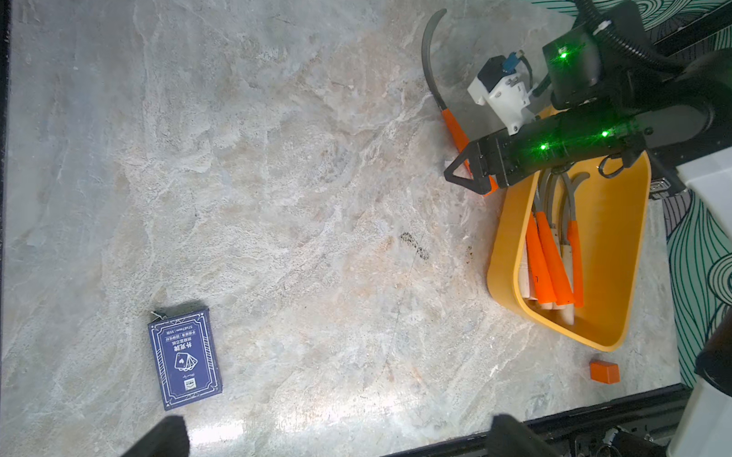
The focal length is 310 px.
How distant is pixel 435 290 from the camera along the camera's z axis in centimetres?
47.8

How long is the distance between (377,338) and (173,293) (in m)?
0.270

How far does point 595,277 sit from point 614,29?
430 mm

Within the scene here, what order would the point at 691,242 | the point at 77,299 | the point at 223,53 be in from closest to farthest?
the point at 77,299, the point at 223,53, the point at 691,242

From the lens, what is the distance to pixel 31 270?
0.284 meters

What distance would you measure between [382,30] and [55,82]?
42.7 centimetres

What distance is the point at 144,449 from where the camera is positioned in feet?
0.225

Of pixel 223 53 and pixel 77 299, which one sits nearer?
pixel 77 299

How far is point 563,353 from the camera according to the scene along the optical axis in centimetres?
56.8

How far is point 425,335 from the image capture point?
18.15 inches

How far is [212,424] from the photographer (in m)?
0.332

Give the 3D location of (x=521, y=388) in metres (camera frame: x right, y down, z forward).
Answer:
(0.255, 0.250, 0.521)

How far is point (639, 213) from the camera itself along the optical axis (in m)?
0.582

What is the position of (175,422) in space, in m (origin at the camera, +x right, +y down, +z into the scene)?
(-0.055, 0.053, 0.081)

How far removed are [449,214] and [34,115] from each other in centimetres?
53.4

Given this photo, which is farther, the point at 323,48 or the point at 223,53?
the point at 323,48

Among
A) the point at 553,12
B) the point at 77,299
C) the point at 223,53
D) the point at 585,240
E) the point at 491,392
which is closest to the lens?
the point at 77,299

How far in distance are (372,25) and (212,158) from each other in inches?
12.29

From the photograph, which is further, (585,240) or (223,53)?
(585,240)

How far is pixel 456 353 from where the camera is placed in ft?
1.570

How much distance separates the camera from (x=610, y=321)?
54.7 centimetres

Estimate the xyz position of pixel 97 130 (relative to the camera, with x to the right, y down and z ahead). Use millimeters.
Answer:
(-302, -103, 326)

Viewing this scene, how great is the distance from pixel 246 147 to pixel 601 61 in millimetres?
379
